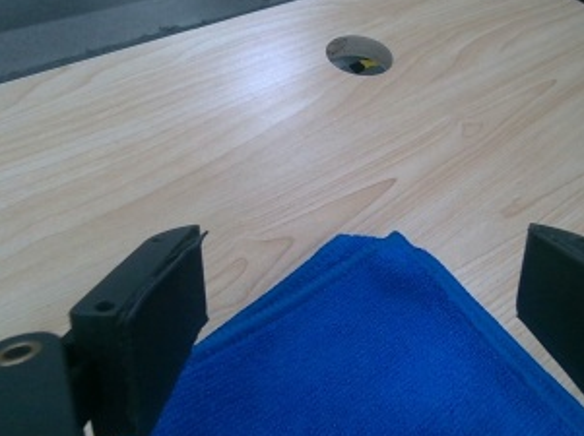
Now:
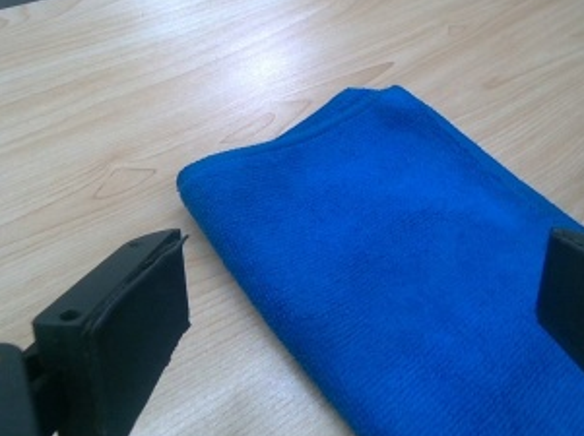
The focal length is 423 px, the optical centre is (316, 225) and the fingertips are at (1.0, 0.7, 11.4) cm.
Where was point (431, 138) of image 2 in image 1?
[437, 310]
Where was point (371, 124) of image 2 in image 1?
[364, 289]
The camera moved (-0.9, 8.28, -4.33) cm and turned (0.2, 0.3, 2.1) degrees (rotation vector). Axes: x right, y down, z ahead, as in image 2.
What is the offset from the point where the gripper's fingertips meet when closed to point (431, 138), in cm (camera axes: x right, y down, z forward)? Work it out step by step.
Same point in image 1: (437, 310)
Lens distortion: small
With the camera's turn undone = (437, 310) rotated by (-0.2, -0.3, -2.1) degrees = (438, 307)
Shift in y = 307 - 138 = 169 px
Pixels from centre = 307 - 225 = 82 px
Depth = (focal length * move down - pixels from centre * move ahead) / shift = (423 * 8.28 - 82 * (-4.33)) / 169 = (3502.44 - (-355.06)) / 169 = 3857.5 / 169 = 22.8 cm
Right of the camera = (x - centre x) * depth / focal length = (431 - 316) * 22.8 / 423 = 6.2 cm
Down from the camera = (y - centre y) * depth / focal length = (138 - 225) * 22.8 / 423 = -4.7 cm
Offset = (right, down, depth) - fingertips = (6.2, -4.7, 22.8) - (1.0, 0.7, 11.4) = (5.2, -5.4, 11.4) cm
Between the fingers? no
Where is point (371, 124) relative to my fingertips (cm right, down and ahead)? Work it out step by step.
Same point in image 1: (364, 289)
Lens distortion: small
With the camera's turn undone = (364, 289) rotated by (-0.2, -0.3, -2.1) degrees = (364, 289)
Shift in y = 289 - 124 = 165 px
Pixels from centre = 289 - 225 = 64 px
Depth = (focal length * move down - pixels from centre * move ahead) / shift = (423 * 8.28 - 64 * (-4.33)) / 165 = (3502.44 - (-277.12)) / 165 = 3779.56 / 165 = 22.9 cm
Right of the camera = (x - centre x) * depth / focal length = (371 - 316) * 22.9 / 423 = 3.0 cm
Down from the camera = (y - centre y) * depth / focal length = (124 - 225) * 22.9 / 423 = -5.5 cm
Offset = (right, down, depth) - fingertips = (3.0, -5.5, 22.9) - (1.0, 0.7, 11.4) = (2.0, -6.2, 11.5) cm
Between the fingers? no
